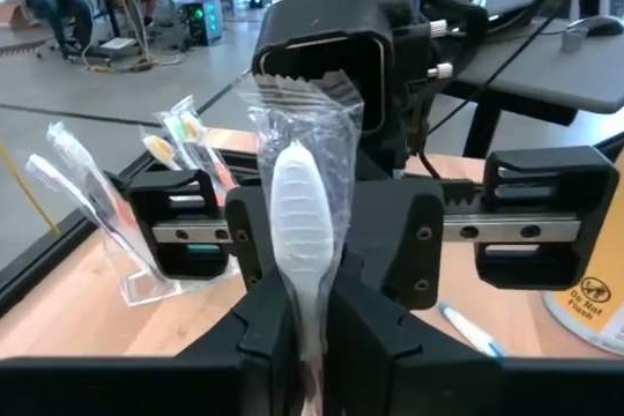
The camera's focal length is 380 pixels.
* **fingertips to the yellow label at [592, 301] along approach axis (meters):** 0.19
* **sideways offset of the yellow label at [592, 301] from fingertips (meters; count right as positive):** 0.28
